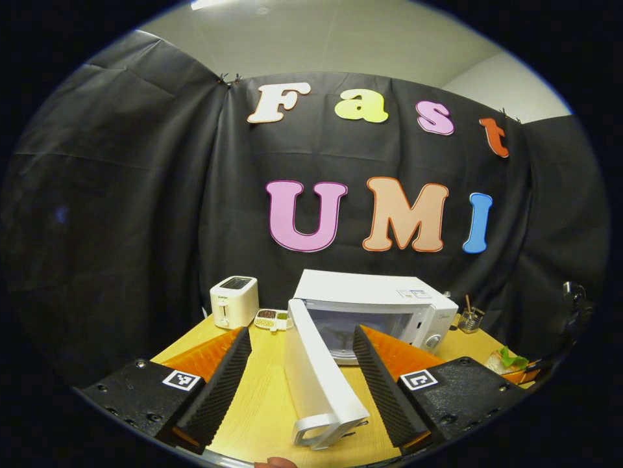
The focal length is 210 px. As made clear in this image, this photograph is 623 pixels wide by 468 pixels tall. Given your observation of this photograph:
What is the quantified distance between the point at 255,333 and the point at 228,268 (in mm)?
355

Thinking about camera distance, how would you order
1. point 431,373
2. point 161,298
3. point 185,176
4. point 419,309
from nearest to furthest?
point 431,373
point 419,309
point 161,298
point 185,176

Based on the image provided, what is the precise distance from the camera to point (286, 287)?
2.737ft

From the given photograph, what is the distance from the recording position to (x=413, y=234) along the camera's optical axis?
772mm

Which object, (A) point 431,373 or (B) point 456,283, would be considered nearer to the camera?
(A) point 431,373

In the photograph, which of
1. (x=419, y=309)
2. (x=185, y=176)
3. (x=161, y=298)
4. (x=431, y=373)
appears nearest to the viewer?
(x=431, y=373)

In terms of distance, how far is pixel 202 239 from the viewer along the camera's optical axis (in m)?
0.81

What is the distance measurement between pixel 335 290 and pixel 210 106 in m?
1.07

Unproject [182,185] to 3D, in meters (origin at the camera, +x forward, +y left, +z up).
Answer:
(0.704, 0.523, 0.228)

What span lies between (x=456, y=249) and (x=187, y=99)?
143.3 centimetres

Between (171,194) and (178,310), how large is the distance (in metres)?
0.54

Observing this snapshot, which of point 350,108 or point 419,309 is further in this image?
point 350,108

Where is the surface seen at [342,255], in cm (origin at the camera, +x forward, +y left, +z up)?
(80.3, -12.4, -9.6)

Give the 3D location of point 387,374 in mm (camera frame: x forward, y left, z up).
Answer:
(76, -40, -79)

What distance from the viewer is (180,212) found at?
70.7cm

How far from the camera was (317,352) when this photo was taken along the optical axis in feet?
0.80

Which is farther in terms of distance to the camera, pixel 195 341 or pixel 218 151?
pixel 218 151

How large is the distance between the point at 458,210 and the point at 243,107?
1.13 meters

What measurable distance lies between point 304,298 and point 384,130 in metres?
0.82

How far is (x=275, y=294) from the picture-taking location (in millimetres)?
839

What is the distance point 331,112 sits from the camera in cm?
77.2

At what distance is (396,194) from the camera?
0.76m

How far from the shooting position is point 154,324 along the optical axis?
21.31 inches
